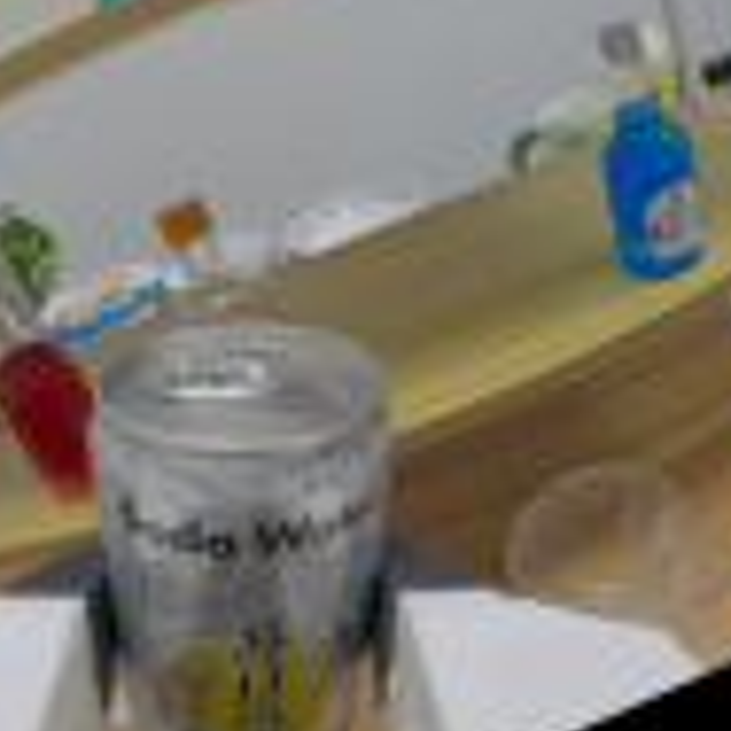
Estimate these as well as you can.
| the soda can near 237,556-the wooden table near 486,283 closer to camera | The soda can |
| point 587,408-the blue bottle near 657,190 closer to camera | The blue bottle near 657,190 |
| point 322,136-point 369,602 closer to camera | Point 369,602 |
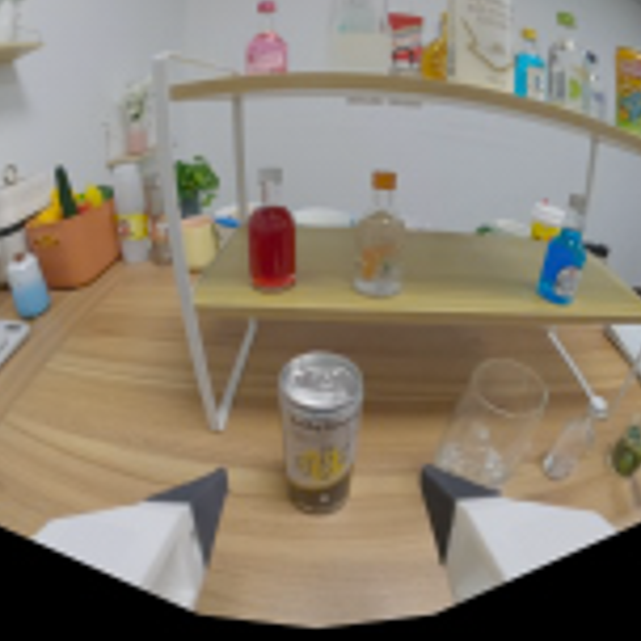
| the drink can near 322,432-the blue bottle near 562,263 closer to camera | The drink can |
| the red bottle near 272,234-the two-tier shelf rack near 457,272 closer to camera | The red bottle |
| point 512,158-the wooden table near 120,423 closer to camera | The wooden table near 120,423 |
